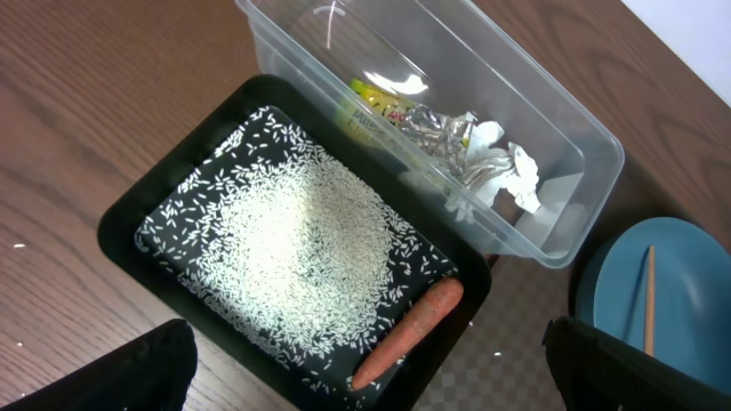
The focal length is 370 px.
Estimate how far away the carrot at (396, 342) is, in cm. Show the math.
Actual size: about 12.8 cm
Edge pixels: (352, 387), (458, 281)
Size in pixels = sqrt((458 - 352)^2 + (387 - 281)^2) = 150 px
Distance = focal length * actual size / size in pixels = 370 * 12.8 / 150 = 31.6 cm
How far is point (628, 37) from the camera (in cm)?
46.9
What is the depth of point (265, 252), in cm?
31.6
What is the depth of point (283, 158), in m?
0.332
